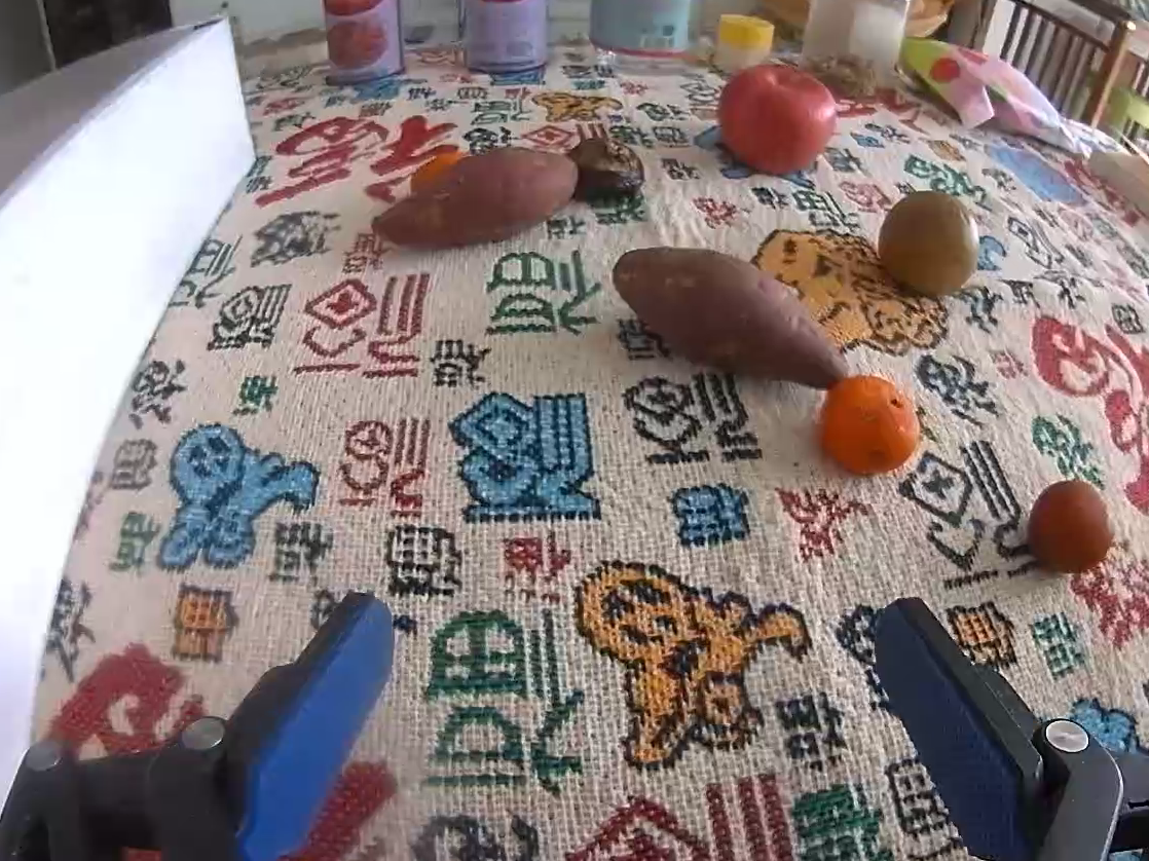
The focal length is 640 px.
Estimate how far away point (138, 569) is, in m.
0.150
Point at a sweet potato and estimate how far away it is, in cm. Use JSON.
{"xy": [727, 319], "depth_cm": 20.5}
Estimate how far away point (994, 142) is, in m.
0.449
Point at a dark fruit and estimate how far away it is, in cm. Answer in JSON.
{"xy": [608, 167], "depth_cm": 28.2}
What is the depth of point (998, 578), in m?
0.175
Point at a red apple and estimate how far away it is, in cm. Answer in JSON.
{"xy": [778, 116], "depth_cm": 30.1}
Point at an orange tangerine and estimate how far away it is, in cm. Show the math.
Location: (867, 424)
Opposite edges: (869, 375), (869, 476)
Span in pixels = 476 − 375 = 101 px
Actual span ≈ 3.2 cm
Distance from the camera = focal length × actual span / span in pixels = 640 × 3.2 / 101 = 20.3 cm
